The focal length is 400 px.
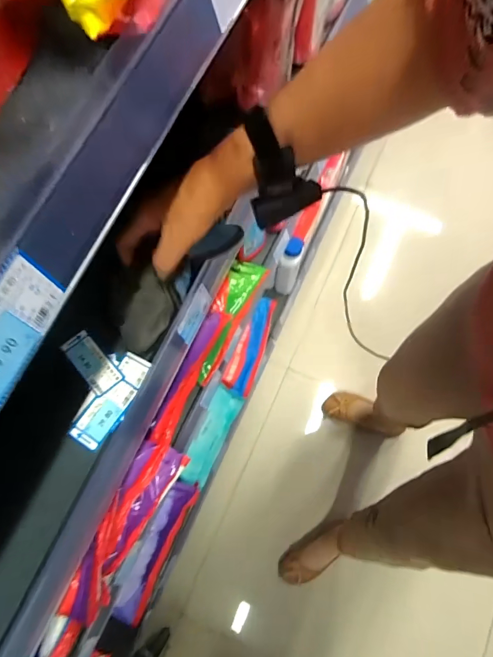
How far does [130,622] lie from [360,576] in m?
0.757

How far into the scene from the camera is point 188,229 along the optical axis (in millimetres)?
420

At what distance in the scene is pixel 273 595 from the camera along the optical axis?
1.147 meters

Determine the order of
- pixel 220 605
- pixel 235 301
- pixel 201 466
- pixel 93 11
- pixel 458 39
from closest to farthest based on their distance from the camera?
pixel 93 11
pixel 458 39
pixel 235 301
pixel 201 466
pixel 220 605

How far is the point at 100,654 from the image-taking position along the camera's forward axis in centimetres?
77.7

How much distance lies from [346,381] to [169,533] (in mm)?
716

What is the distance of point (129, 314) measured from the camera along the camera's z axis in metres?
0.429

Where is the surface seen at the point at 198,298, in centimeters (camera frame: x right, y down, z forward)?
(-6.1, -3.3, 51.3)

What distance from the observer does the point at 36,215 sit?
0.693 ft

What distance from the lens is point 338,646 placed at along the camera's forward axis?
3.505ft

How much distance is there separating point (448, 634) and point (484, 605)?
142 mm

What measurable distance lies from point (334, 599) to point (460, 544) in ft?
2.917

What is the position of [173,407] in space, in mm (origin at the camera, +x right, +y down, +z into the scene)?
(-136, 152, 715)

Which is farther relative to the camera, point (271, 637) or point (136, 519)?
point (271, 637)

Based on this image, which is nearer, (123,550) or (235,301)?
(123,550)

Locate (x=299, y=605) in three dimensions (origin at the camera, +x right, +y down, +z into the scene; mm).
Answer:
(168, 880, 1132)

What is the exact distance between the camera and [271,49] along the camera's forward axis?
562 millimetres

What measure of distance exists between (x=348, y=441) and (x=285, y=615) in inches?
22.87

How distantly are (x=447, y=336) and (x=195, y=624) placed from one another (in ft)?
3.604

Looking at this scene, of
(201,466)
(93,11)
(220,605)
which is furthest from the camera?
(220,605)

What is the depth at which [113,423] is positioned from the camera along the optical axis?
429 millimetres

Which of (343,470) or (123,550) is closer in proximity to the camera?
(123,550)

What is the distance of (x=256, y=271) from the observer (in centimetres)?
88.1
